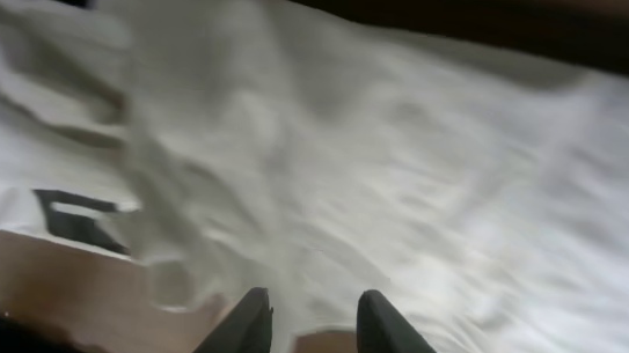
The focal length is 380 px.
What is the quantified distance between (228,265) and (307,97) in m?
0.117

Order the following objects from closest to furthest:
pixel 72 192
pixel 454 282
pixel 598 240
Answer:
pixel 598 240, pixel 454 282, pixel 72 192

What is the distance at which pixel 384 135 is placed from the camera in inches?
6.42

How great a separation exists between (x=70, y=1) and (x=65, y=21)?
1.1cm

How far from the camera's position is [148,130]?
0.626 ft

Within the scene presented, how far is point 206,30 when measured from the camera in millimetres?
162

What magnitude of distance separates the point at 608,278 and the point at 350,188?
0.120 metres

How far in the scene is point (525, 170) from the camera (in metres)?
0.153

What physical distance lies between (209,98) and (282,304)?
0.134 meters

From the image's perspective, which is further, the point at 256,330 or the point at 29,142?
the point at 29,142

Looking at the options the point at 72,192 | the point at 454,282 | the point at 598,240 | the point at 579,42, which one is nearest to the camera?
the point at 579,42

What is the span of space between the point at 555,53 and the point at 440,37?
39 millimetres

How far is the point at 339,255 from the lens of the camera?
204mm

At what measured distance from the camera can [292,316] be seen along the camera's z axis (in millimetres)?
239

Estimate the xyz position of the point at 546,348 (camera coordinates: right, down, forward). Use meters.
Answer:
(0.120, 0.090, 0.195)

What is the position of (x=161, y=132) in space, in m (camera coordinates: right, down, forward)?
(-0.078, -0.022, 0.190)

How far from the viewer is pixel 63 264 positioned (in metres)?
0.289

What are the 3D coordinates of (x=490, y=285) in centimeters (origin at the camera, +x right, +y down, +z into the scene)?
(8.7, 5.4, 18.6)

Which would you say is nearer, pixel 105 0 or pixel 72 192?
pixel 105 0

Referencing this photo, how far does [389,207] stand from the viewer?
180mm

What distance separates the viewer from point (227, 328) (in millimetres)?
71

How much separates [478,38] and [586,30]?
1.31 inches

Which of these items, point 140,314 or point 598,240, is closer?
point 598,240
